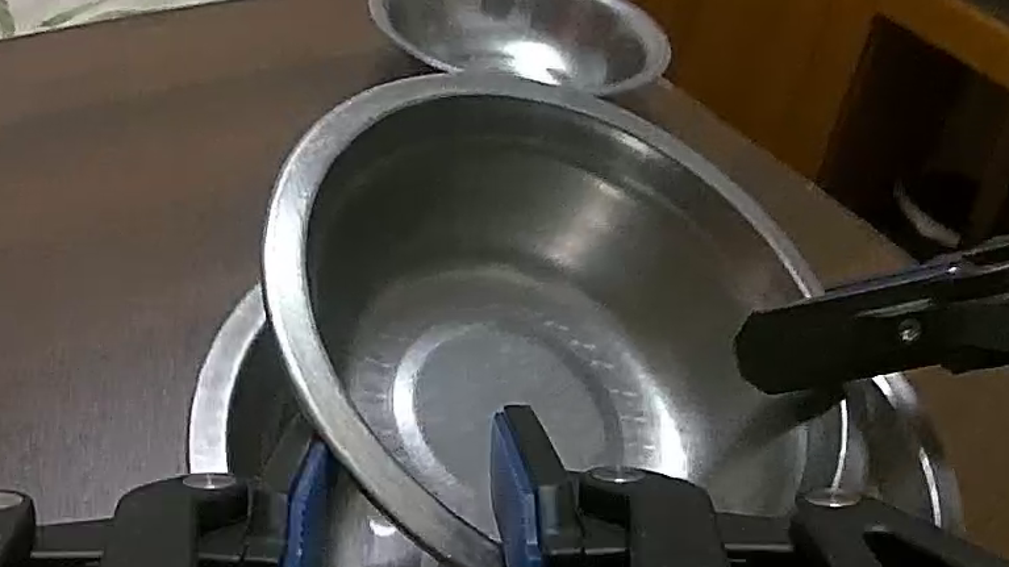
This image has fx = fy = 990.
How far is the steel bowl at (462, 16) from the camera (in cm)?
44.8
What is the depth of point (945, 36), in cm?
119.2
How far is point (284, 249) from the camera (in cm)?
17.4
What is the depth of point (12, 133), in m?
0.376
